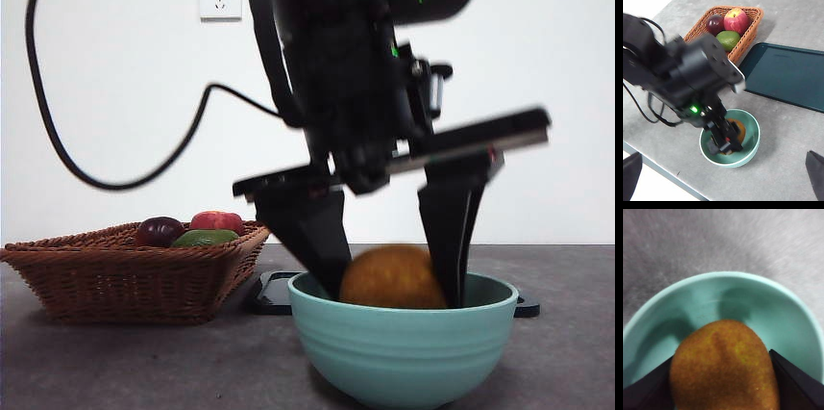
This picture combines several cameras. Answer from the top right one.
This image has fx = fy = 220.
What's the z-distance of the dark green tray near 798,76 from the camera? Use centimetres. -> I'd say 51.8 cm.
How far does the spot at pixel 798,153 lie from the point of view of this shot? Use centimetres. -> About 41.7 cm.
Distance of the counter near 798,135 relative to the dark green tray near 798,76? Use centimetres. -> 15.0 cm or so.
